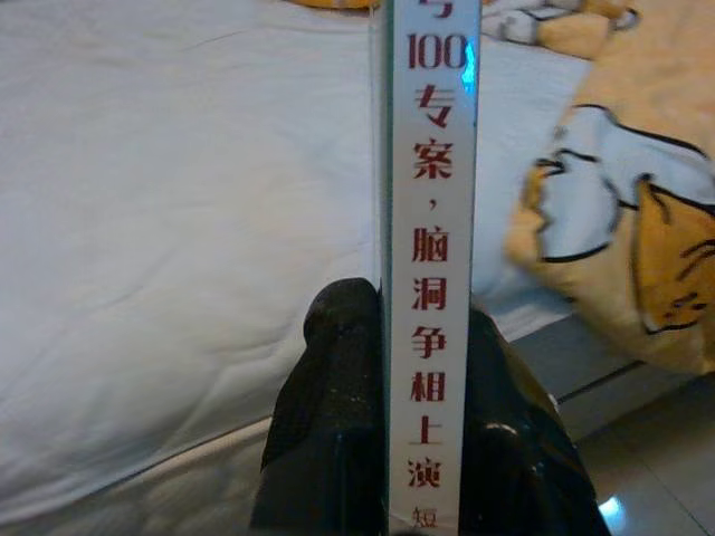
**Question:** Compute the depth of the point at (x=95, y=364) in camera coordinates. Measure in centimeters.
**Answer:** Close to 33.0 cm.

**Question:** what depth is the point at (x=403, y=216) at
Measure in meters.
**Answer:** About 0.060 m from the camera.

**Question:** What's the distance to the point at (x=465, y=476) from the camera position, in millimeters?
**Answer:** Roughly 63 mm from the viewpoint.

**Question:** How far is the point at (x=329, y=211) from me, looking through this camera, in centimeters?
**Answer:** 41.2 cm.

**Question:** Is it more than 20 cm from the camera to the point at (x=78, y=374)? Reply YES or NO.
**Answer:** YES.

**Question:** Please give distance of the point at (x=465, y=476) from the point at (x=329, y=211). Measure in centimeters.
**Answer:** Estimated: 36.1 cm.

